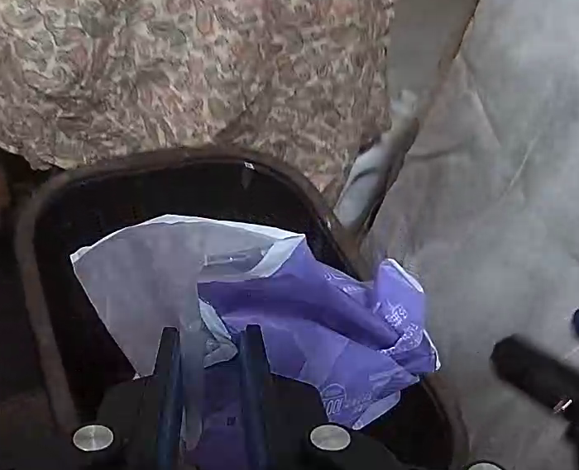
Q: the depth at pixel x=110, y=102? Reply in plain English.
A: As far as I can tell, pixel x=110, y=102 is 594 mm from the camera.
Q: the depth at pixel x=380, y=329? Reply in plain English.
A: As far as I can tell, pixel x=380, y=329 is 143 mm from the camera.
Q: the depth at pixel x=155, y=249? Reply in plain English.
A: As far as I can tell, pixel x=155, y=249 is 122 mm from the camera.
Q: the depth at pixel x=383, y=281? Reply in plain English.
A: As far as I can tell, pixel x=383, y=281 is 150 mm from the camera.
